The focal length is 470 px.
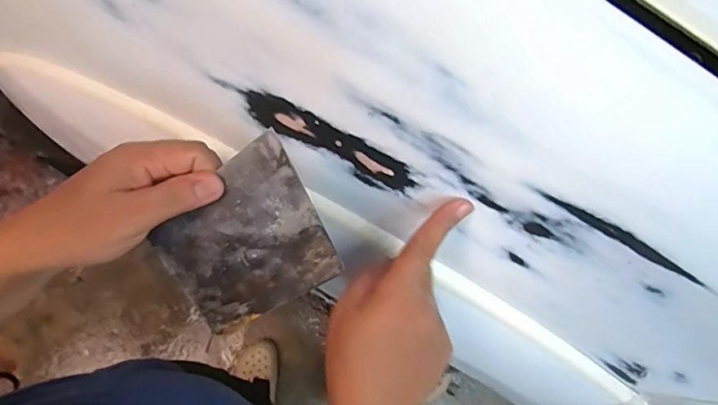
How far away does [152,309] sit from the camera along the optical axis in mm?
1412

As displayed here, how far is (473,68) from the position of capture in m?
0.261

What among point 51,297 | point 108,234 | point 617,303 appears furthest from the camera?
point 51,297

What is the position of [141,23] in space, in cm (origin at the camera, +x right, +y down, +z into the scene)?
(-15.2, -12.5, 32.6)

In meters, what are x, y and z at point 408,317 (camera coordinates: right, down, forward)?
(0.033, 0.077, 0.315)

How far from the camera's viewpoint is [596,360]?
17.14 inches

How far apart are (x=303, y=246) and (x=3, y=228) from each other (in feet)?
0.612

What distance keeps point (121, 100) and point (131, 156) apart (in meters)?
0.167

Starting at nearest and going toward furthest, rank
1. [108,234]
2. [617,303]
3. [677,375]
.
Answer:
[108,234], [617,303], [677,375]

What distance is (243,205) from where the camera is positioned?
0.303 metres

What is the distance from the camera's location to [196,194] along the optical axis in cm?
29.8

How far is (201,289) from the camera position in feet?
1.113

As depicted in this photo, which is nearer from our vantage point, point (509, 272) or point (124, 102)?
point (509, 272)

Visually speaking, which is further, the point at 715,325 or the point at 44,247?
the point at 715,325

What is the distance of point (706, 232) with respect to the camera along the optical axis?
0.951 ft

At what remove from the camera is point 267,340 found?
4.579 ft

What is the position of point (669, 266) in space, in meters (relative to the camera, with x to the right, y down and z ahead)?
(0.203, 0.042, 0.306)

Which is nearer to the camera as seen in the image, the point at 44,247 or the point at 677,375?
the point at 44,247

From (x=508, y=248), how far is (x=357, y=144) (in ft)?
0.457

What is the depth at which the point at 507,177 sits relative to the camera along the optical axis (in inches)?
11.86

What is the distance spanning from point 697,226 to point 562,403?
0.303 metres

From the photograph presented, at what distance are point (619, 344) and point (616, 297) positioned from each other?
86mm

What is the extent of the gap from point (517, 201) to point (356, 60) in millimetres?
140
